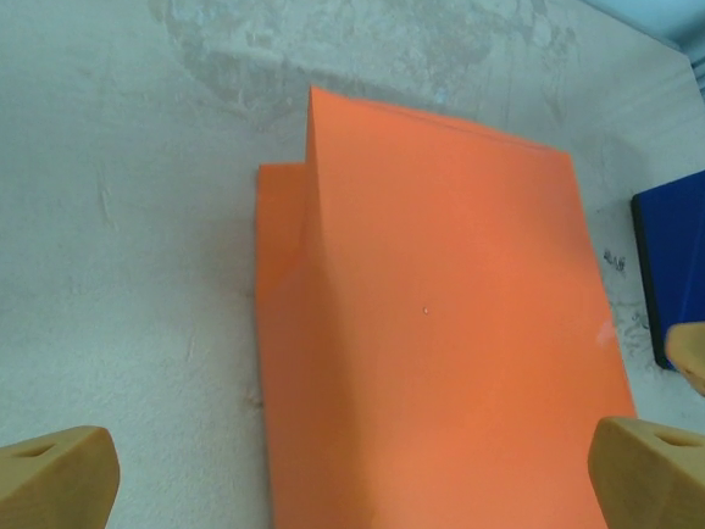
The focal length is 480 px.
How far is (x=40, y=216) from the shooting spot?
16.6 centimetres

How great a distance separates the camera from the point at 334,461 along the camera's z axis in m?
0.137

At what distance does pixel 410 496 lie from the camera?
0.441 ft

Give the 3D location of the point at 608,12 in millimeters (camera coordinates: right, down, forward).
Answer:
(270, -267, 505)

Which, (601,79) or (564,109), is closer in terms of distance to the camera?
(564,109)

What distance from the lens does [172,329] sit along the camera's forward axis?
181mm

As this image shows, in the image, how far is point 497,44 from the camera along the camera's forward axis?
14.42 inches

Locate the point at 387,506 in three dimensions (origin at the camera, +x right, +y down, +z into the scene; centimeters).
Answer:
(1.0, 6.7, 13.0)

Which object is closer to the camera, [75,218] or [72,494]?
[72,494]

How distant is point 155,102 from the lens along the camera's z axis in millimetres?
202

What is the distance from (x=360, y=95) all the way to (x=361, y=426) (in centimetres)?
19.6

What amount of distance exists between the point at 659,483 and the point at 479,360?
0.291 feet

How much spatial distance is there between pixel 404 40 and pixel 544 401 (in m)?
0.236

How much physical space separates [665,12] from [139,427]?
79.6cm

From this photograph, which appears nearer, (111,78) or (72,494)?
(72,494)

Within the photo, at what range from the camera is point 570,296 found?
20.5 cm

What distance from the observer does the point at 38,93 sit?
177 mm
